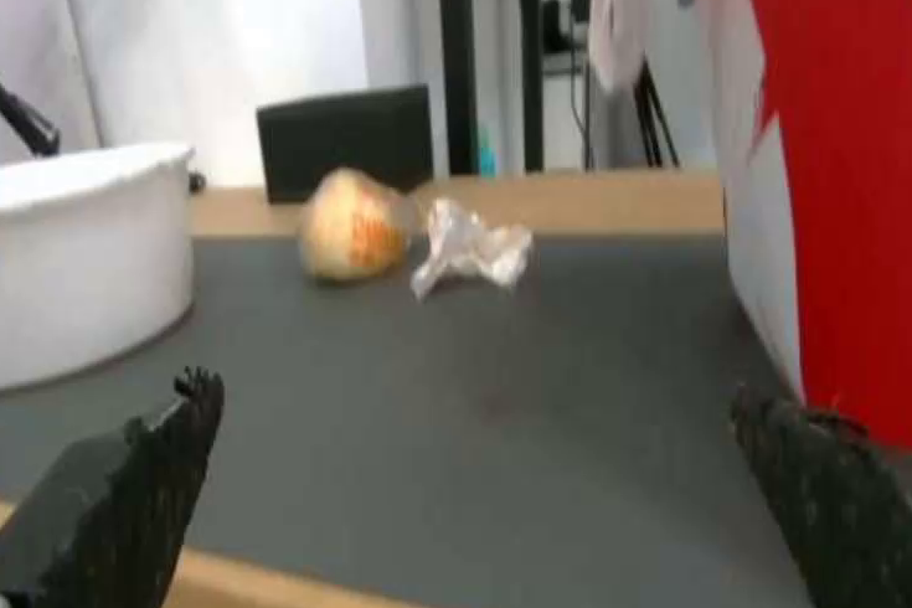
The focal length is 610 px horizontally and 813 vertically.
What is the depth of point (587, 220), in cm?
54.8
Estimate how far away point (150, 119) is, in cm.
103.2
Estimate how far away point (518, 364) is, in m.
0.343
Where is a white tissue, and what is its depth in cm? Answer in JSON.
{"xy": [469, 248], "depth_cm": 44.9}
